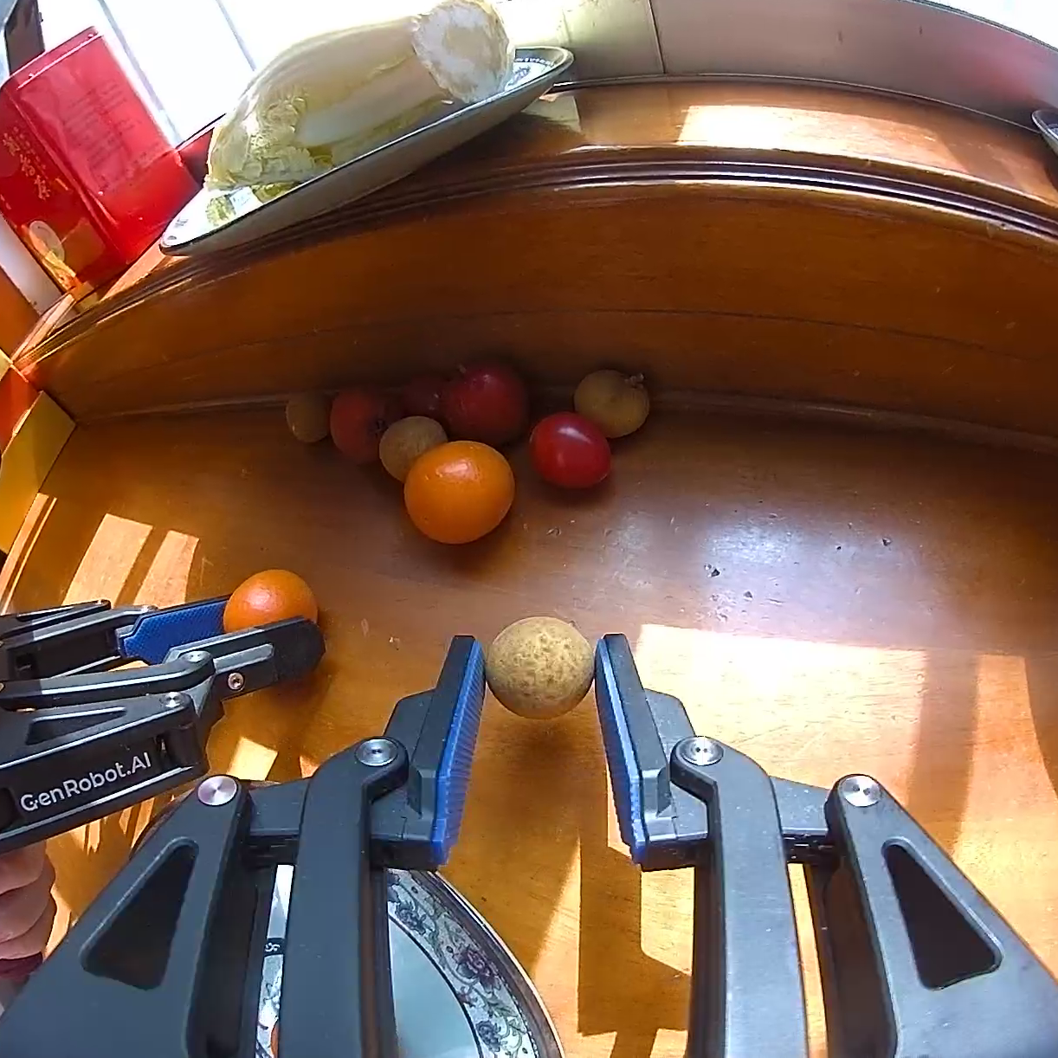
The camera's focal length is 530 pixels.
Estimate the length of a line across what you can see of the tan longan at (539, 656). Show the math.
Physical size ≈ 2.4 cm
Edge pixels: (539, 616), (539, 719)
Size in the image = 719 − 616 = 103 px
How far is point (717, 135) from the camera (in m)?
0.12
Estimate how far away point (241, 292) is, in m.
0.19
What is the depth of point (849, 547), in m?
0.15
